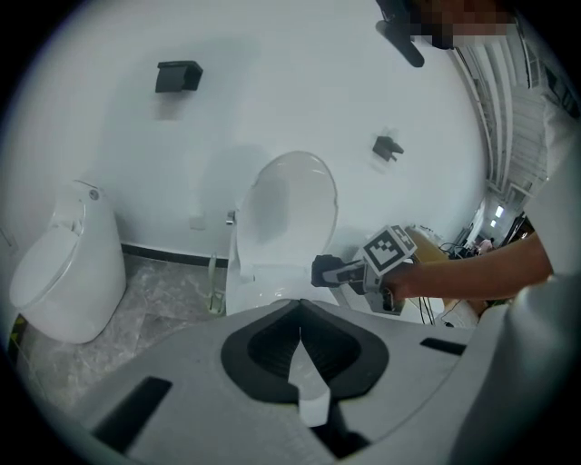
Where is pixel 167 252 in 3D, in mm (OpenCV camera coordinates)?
(-856, 134, 723)

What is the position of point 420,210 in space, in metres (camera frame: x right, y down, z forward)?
(1.283, -0.233, 1.110)

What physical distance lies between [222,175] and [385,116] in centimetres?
98.6

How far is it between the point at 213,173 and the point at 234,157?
0.131m

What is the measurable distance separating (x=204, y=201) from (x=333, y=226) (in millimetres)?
652

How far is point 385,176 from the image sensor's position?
81.9cm

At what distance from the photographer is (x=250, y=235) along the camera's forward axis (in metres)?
0.428

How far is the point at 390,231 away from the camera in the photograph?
0.655 feet

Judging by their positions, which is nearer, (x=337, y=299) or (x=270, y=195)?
(x=270, y=195)

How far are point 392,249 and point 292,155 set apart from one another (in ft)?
1.154

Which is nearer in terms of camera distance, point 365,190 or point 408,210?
point 365,190

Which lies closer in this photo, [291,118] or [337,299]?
[291,118]

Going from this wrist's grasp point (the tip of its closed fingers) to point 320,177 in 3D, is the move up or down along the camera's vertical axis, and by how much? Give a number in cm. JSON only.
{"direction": "up", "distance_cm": 23.4}

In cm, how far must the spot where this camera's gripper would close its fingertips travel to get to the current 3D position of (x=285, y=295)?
37.4

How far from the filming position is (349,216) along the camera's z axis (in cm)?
93.6

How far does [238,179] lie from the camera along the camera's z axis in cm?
62.9

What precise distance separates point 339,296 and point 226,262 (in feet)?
2.954

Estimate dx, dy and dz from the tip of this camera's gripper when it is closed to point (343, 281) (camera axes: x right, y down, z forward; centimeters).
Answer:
(9.4, 5.1, 16.4)

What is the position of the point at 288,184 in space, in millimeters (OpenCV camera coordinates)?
(-21, -148, 409)

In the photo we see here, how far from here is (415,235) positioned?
3.632 ft

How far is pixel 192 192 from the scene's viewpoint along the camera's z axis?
0.598 metres

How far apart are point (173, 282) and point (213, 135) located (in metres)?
0.862

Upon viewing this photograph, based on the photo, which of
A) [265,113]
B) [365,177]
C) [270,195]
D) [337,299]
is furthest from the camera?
[337,299]

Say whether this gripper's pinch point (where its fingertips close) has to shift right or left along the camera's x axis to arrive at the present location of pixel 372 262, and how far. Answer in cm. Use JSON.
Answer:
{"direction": "right", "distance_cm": 12.4}

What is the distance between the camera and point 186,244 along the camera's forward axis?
740mm

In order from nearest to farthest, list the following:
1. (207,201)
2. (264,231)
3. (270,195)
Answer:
(270,195), (264,231), (207,201)

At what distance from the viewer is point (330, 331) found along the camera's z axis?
0.229ft
